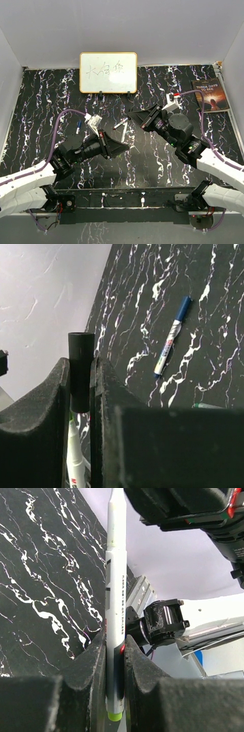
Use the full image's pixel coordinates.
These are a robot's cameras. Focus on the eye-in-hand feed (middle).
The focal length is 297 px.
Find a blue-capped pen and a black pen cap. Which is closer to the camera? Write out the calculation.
Blue-capped pen: pixel (171, 337), depth ≈ 47.8 cm
Black pen cap: pixel (81, 360), depth ≈ 14.1 cm
Compare the depths: 14.1 < 47.8
Closer: black pen cap
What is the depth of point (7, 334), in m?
0.733
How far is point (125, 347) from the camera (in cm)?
59.8
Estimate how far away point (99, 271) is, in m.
0.820
